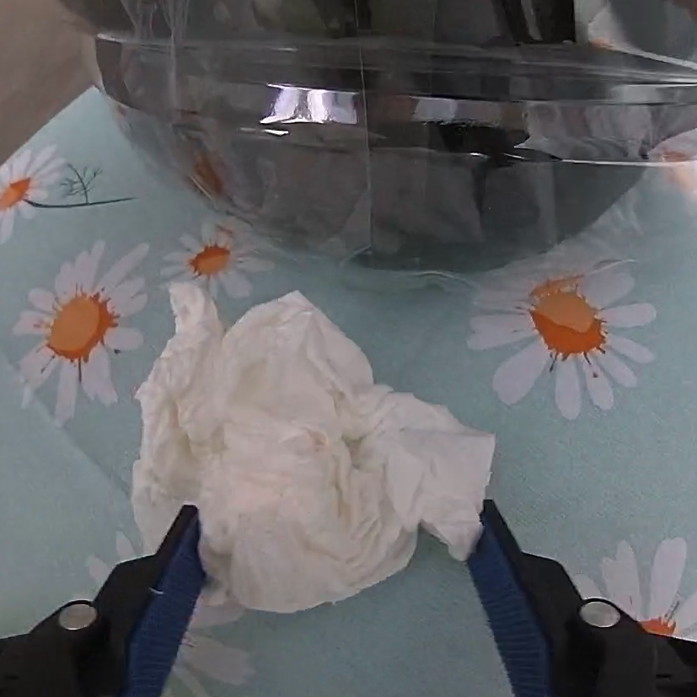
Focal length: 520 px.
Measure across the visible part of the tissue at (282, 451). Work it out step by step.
Physical span ≈ 7.8 cm
Edge pixels: (143, 428), (486, 485)
Span in the image = √((486 − 143)² + (485 − 428)²) = 348 px
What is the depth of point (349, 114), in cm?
7.7
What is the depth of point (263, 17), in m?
0.06
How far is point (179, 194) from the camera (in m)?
0.18
